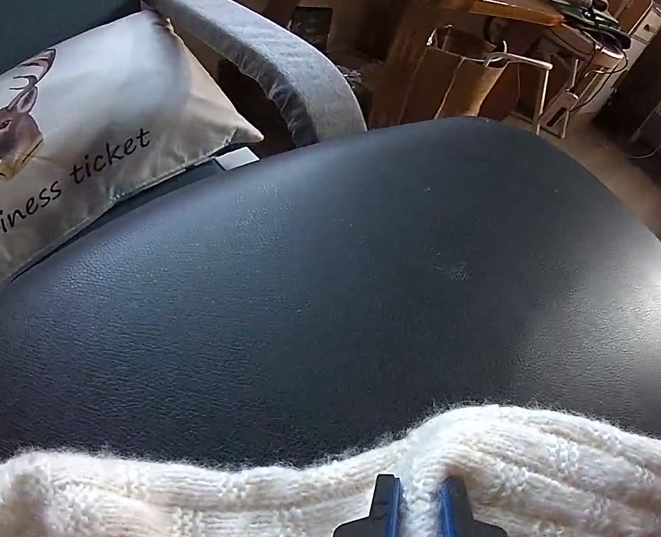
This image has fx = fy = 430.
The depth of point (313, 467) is 149 mm.
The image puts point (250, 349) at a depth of 176 mm.
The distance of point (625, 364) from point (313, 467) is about 192 mm.
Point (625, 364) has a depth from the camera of 206 mm.
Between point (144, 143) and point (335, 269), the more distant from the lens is point (144, 143).
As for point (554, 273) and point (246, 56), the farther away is point (246, 56).
